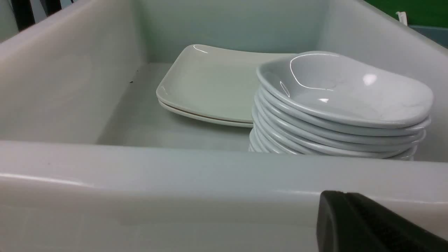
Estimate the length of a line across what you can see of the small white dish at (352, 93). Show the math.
Actual size ~ 12.6 cm
Edge pixels: (261, 64), (426, 116)
Size in pixels = sqrt((426 - 261)**2 + (116 - 64)**2) = 173 px
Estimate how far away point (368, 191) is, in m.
0.136
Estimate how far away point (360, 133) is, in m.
0.206
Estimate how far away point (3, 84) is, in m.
0.245
